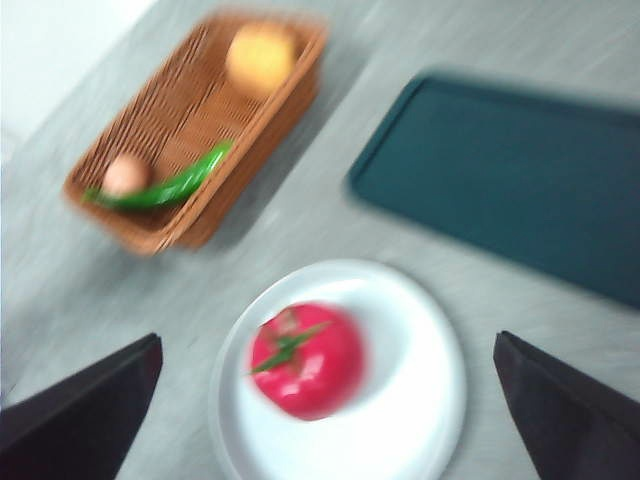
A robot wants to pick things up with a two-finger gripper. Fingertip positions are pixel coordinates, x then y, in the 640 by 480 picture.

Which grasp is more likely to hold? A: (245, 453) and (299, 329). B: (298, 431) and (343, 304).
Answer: B

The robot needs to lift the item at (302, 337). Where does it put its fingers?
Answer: [[272, 415], [342, 303]]

